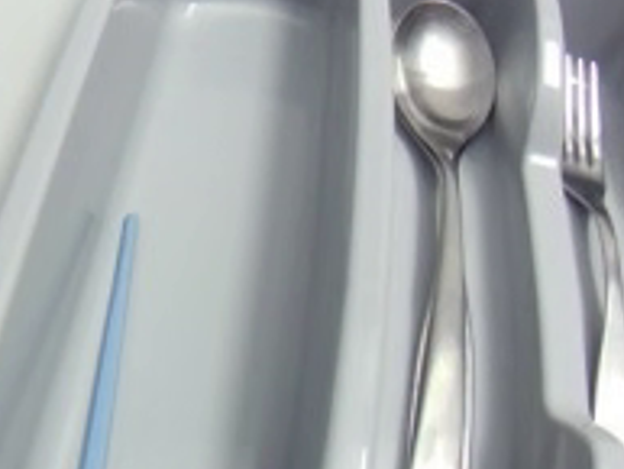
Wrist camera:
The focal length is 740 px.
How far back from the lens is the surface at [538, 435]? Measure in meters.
0.185 m
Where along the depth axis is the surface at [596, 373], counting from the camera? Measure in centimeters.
22.1 cm
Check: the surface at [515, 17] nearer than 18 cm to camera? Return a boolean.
false
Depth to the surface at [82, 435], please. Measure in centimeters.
18.3 cm
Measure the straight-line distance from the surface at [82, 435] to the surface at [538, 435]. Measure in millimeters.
123 mm
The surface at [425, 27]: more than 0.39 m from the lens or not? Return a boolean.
false
